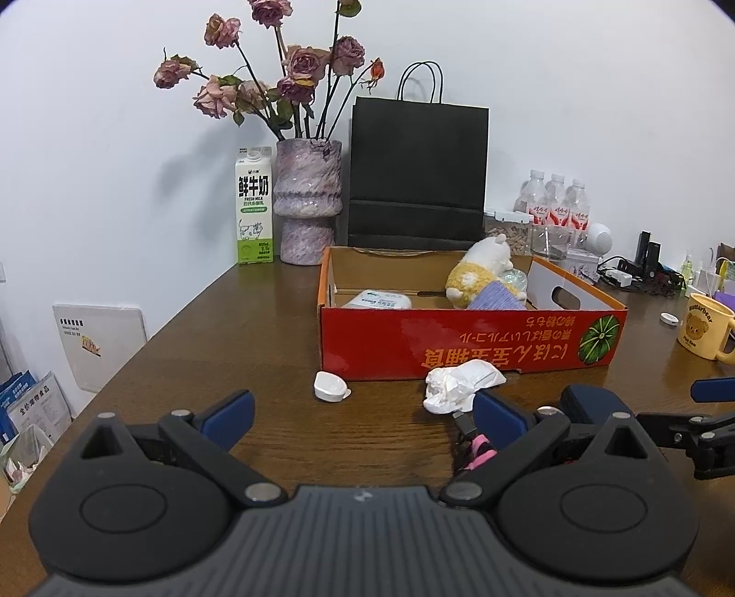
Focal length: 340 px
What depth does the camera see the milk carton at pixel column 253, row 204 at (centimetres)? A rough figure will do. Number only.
62

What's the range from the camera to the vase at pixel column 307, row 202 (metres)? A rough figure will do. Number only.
0.59

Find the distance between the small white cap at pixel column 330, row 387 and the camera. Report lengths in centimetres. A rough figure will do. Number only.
27

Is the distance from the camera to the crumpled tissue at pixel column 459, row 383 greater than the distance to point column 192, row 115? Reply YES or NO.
NO

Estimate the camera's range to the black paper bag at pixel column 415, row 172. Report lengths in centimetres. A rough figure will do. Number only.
59

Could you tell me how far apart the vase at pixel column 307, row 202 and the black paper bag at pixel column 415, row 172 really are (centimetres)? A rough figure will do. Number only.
20

